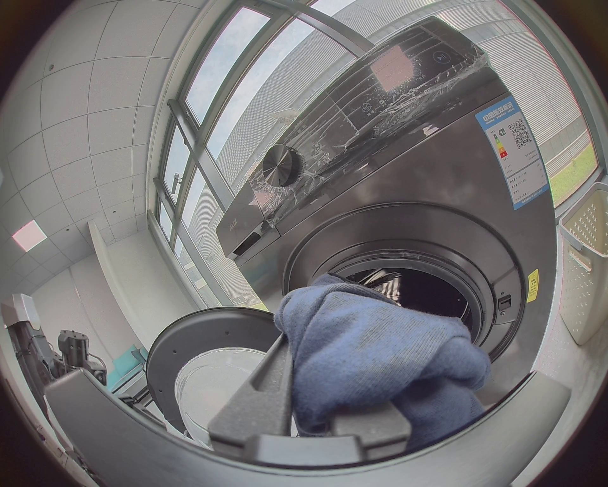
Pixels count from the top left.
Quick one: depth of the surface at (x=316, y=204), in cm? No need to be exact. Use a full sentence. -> Seen from the camera, the surface at (x=316, y=204) lies at a depth of 22 cm.
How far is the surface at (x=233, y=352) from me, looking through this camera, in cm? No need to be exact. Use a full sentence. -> The surface at (x=233, y=352) is at a depth of 29 cm.
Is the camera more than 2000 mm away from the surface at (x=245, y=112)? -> no
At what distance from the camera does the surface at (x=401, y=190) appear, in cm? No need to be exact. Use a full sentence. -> In camera coordinates, the surface at (x=401, y=190) has a depth of 16 cm.
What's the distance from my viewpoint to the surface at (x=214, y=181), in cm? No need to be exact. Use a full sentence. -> The camera is separated from the surface at (x=214, y=181) by 134 cm.
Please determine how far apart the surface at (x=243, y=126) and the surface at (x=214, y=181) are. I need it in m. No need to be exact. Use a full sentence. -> As the crow flies, the surface at (x=243, y=126) to the surface at (x=214, y=181) is 0.56 m.
